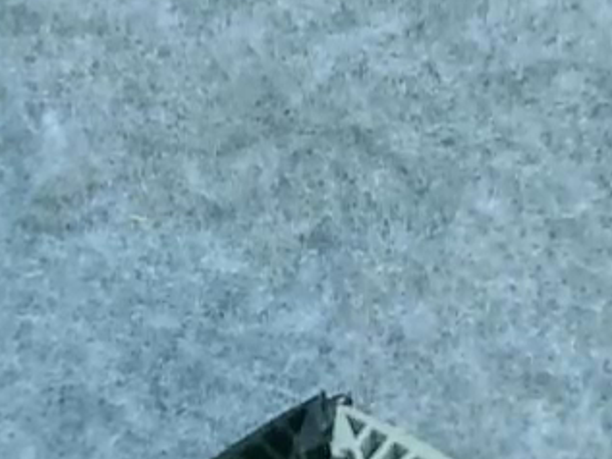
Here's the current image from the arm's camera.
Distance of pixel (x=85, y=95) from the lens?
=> 14.4 centimeters
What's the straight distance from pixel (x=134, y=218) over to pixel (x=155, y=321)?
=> 1.6 centimeters
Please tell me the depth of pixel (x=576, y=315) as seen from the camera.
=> 12.9 centimeters
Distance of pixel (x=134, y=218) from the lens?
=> 14.0 centimeters
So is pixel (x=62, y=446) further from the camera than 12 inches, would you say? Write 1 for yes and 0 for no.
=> 0
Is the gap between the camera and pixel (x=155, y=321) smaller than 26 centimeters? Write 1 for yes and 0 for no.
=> 1
